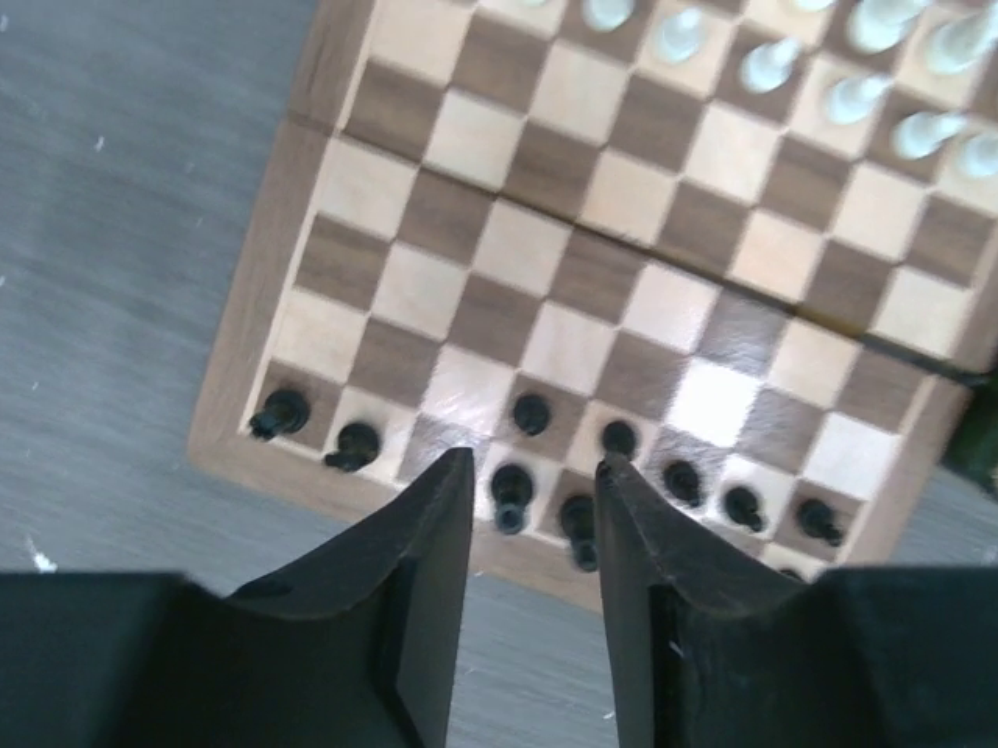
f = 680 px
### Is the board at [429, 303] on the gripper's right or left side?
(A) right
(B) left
(B)

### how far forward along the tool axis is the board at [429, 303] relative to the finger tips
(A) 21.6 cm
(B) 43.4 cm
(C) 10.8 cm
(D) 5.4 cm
(C)

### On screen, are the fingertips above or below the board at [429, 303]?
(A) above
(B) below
(B)

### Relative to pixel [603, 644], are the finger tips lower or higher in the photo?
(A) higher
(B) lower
(A)

